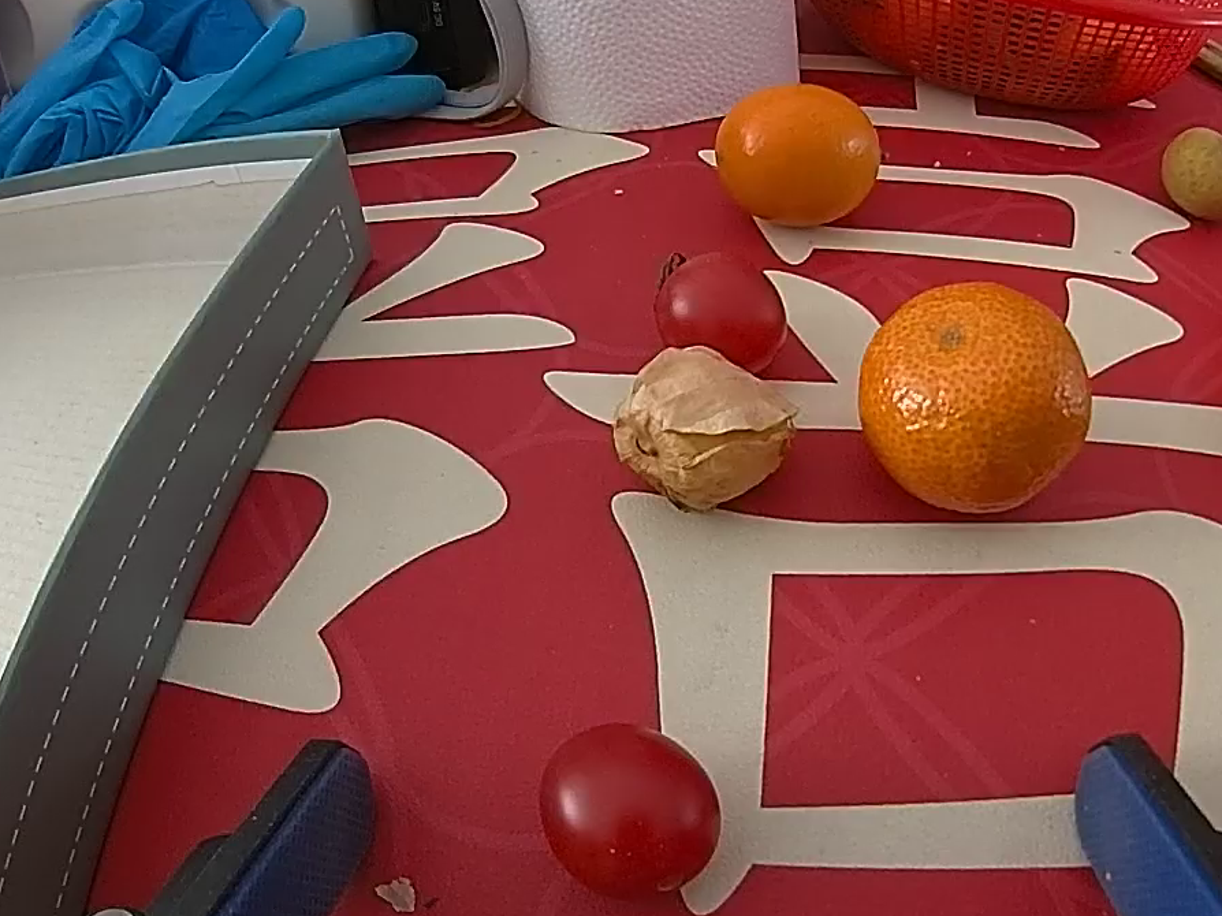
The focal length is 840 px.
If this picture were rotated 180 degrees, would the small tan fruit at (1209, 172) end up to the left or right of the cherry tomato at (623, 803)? left
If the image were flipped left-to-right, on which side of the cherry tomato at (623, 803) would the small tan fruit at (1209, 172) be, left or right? left
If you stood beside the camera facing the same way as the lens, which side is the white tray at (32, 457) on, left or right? left
